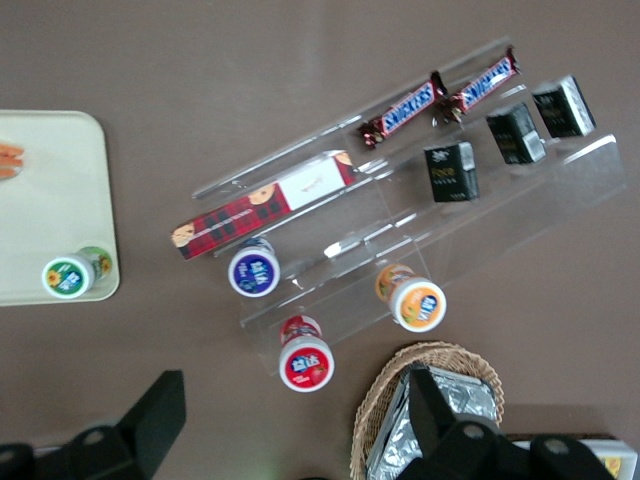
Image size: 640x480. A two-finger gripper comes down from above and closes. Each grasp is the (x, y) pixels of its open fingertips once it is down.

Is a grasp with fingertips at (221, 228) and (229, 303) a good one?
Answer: No

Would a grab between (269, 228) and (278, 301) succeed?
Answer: No

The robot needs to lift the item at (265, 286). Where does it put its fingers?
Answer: [[222, 262], [287, 270]]

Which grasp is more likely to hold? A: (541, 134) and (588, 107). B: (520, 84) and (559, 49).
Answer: A

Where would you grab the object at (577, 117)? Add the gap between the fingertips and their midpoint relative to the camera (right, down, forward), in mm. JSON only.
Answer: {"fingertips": [[536, 118], [567, 72]], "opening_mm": 70, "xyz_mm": [299, -191, 502]}

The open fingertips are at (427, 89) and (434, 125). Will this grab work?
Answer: No

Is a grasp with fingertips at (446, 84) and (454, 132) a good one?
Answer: Yes

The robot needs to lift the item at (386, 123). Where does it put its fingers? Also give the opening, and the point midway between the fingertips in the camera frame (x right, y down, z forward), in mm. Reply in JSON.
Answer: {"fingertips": [[425, 73], [453, 127]], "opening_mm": 90, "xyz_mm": [171, -208, 570]}

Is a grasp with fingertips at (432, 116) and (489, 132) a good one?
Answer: No

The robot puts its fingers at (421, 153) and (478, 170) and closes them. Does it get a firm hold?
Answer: Yes

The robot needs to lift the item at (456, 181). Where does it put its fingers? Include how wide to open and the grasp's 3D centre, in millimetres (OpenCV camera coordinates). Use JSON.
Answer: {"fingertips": [[421, 178], [481, 164]], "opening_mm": 83, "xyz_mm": [163, -89, 494]}

